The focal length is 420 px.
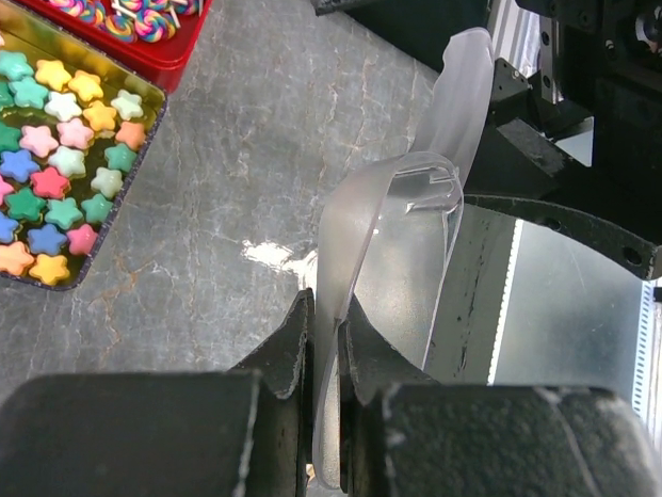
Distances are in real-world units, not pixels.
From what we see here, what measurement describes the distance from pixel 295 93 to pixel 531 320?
44.0 cm

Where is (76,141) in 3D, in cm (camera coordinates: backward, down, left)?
(-31.8, -8.2, 19.6)

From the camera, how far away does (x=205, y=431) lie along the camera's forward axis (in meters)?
0.031

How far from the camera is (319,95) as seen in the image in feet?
1.480

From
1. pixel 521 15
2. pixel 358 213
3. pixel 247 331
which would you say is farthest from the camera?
pixel 521 15

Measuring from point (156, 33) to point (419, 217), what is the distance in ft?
1.038

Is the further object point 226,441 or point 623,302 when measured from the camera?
point 623,302

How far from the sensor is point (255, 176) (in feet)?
1.333

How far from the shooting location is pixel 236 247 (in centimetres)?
39.0

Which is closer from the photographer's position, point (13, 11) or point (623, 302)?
point (13, 11)

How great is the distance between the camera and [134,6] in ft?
1.154

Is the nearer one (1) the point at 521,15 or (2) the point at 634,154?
(2) the point at 634,154

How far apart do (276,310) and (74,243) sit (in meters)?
0.179

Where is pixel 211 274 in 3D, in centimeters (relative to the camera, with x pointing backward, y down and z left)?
(-37.7, 2.3, 10.8)

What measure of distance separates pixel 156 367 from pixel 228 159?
0.642ft

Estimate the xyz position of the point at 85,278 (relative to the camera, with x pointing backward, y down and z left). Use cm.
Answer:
(-32.9, 2.4, 19.4)

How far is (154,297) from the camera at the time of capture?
1.152 ft

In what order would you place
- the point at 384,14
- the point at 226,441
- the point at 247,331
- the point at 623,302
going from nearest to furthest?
1. the point at 226,441
2. the point at 247,331
3. the point at 384,14
4. the point at 623,302

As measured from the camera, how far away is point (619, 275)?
710 mm

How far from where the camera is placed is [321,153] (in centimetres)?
44.5

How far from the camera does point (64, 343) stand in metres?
0.317

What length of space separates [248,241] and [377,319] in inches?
10.19

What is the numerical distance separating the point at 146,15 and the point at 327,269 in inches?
13.55
